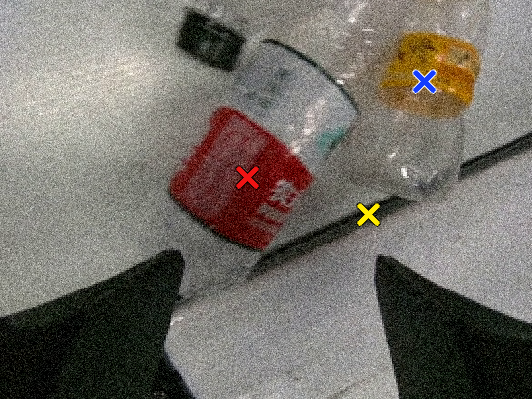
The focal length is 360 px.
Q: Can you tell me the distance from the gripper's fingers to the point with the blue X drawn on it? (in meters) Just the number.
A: 0.123
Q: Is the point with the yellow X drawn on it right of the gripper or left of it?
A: right
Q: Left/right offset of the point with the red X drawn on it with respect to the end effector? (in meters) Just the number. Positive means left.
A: +0.014
